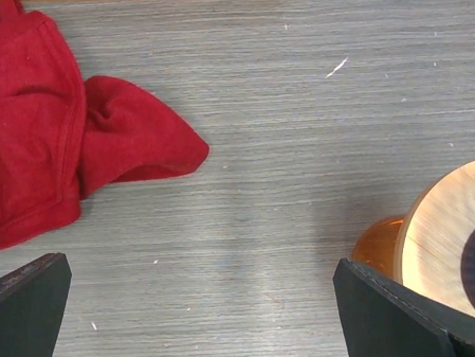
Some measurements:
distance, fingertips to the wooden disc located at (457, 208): 152 mm
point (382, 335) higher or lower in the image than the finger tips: lower
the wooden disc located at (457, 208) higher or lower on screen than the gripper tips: higher
